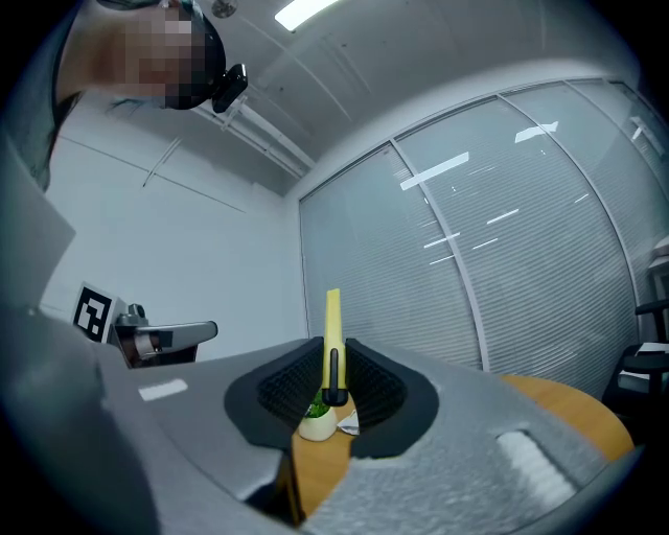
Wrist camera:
**From where this photo was taken, how far away is point (468, 240)?
(A) 62.4 inches
(B) 39.7 inches
(C) 98.1 inches
(D) 25.3 inches**
D

**Please identify which of point (399, 276) and point (294, 292) is nearest the camera.
(A) point (294, 292)
(B) point (399, 276)**
B

**Distance of point (410, 258) from the lens?
(A) 8.2 inches
(B) 16.3 inches
(C) 32.3 inches
(D) 4.2 inches**
C

**Does point (456, 161) lie beyond 64 inches of the camera?
(A) Yes
(B) No**
B

**Estimate the distance between the camera and point (378, 332).
(A) 21.7 inches
(B) 33.0 inches
(C) 14.3 inches**
B

**does point (382, 327) exceed 17 inches in distance from the camera
(A) No
(B) Yes**
B

